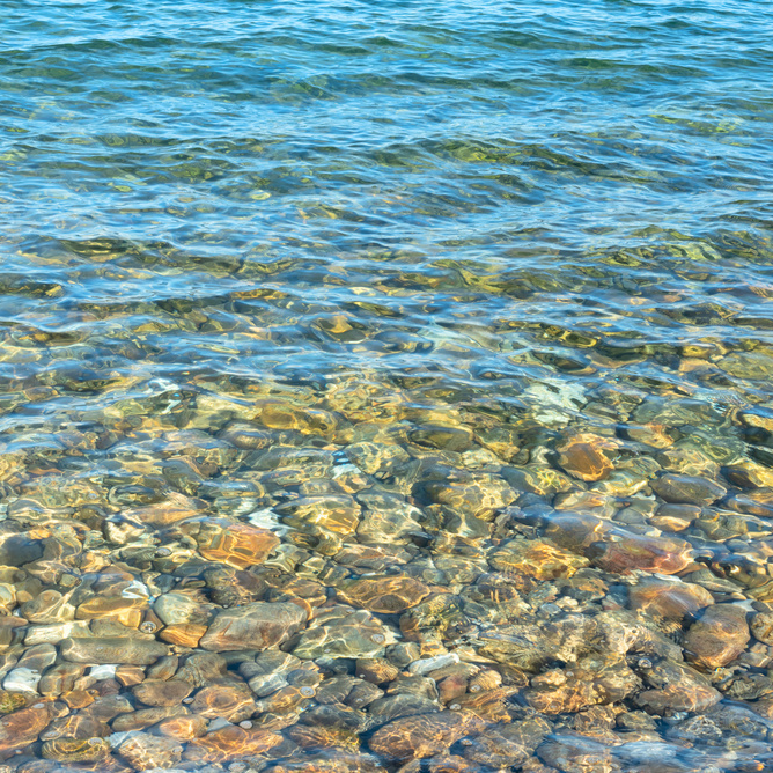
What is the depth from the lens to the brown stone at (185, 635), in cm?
444.1
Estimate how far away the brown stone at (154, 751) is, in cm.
374.6
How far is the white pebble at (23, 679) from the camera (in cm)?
412.1
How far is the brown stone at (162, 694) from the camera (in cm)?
408.6
